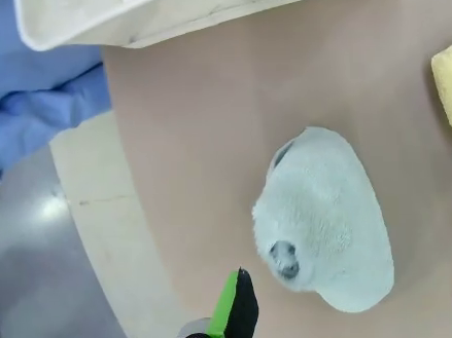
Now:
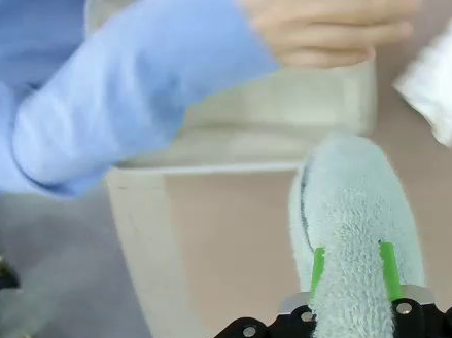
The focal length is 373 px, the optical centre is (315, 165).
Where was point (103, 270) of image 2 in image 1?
[80, 300]
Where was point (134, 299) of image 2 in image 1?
[118, 327]
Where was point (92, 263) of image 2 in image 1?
[67, 294]
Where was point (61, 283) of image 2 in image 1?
[40, 322]
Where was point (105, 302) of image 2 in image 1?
[89, 336]
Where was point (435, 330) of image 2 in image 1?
on the gripper
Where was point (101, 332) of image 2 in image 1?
out of view
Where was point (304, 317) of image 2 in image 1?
on the gripper
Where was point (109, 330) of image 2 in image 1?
out of view
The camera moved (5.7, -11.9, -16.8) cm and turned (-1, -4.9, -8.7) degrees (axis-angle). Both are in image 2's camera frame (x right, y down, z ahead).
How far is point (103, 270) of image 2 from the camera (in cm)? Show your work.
Same point in image 1: (80, 300)
Lens distortion: too large to triangulate
Depth ~ 189.2 cm
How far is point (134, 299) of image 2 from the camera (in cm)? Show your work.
Same point in image 1: (118, 327)
Lens distortion: too large to triangulate
Depth ~ 189.0 cm
